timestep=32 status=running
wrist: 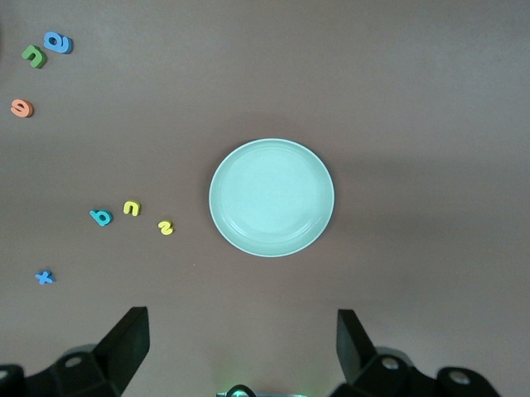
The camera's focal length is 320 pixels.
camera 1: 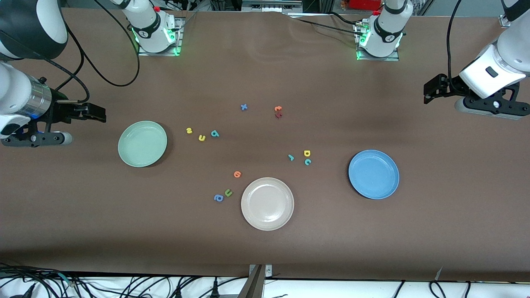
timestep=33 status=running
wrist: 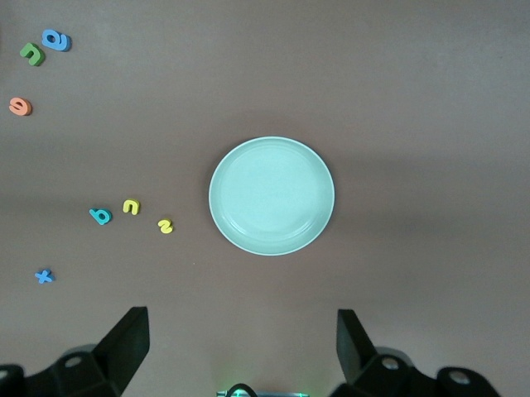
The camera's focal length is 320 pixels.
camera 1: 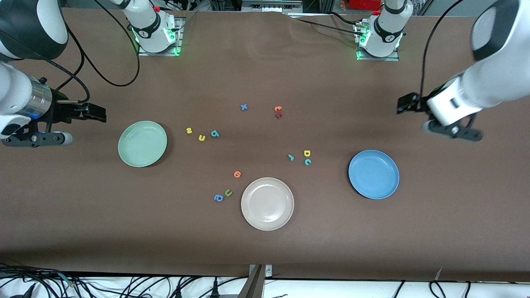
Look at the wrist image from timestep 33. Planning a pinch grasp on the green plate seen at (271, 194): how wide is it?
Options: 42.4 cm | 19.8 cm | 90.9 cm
19.8 cm
